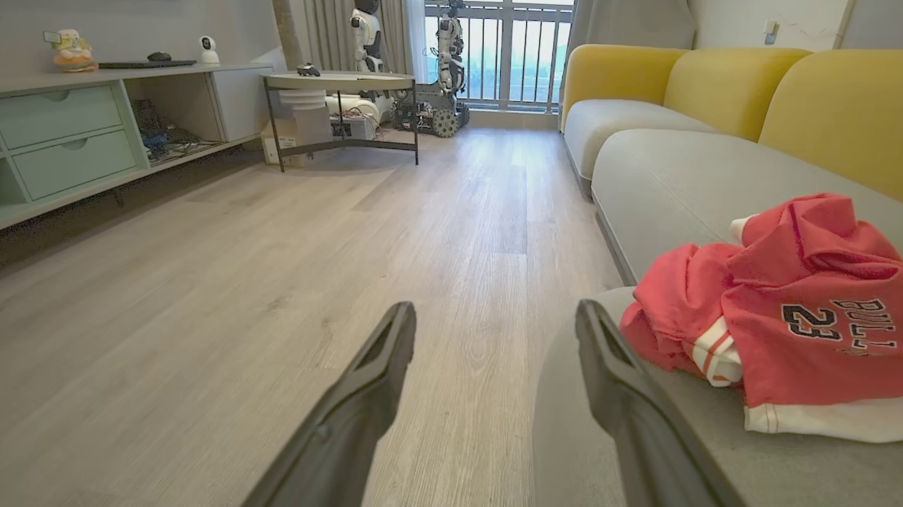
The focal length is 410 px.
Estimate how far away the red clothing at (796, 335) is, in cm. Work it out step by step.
Actual span ≈ 16.0 cm
Edge pixels: (790, 201), (801, 432)
Span in pixels = √((801 - 790)² + (432 - 201)²) = 231 px
Depth = focal length × actual span / span in pixels = 410 × 16.0 / 231 = 28.4 cm
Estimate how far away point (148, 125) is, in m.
1.86
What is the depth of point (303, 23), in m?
2.94
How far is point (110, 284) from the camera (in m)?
1.13
